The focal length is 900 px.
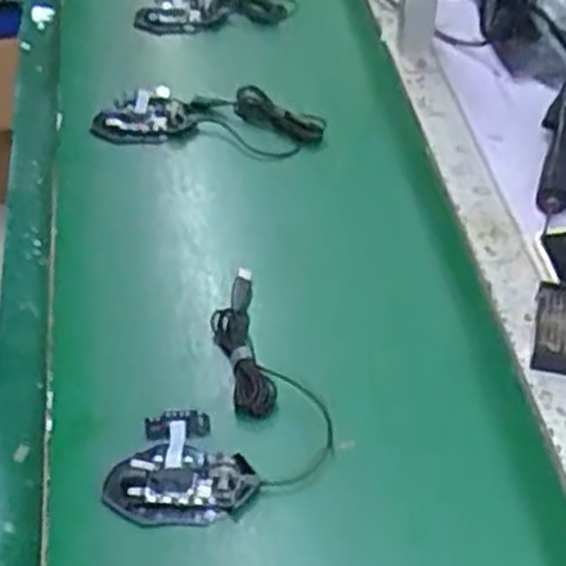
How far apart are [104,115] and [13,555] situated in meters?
0.54

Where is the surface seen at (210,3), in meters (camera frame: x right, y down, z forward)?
(-0.090, -0.329, 1.140)

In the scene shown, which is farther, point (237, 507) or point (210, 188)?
point (210, 188)

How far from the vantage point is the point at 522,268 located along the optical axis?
85.9 centimetres

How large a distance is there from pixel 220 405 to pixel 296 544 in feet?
0.44

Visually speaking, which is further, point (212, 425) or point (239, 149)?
point (239, 149)

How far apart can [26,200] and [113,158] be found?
0.13m

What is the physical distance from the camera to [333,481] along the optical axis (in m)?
0.69

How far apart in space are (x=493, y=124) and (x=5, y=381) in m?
0.57

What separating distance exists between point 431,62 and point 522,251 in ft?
1.00

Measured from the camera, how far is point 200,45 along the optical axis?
1.15m

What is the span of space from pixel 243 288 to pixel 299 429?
15.4 centimetres

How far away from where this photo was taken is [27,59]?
1.12 metres

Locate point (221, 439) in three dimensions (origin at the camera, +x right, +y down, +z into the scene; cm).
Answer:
(-4.9, 12.6, 70.5)

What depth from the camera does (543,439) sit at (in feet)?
2.35

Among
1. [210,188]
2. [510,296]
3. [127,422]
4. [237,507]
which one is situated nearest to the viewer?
[237,507]

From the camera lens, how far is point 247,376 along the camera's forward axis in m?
0.74

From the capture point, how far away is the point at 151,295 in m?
0.85

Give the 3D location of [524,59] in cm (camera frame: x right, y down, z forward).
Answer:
(26.5, -24.1, 106.3)

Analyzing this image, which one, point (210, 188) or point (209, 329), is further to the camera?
point (210, 188)

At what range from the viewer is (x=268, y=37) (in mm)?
1136

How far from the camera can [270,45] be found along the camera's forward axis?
1126 mm

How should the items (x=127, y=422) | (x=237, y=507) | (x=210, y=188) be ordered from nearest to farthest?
(x=237, y=507) < (x=127, y=422) < (x=210, y=188)
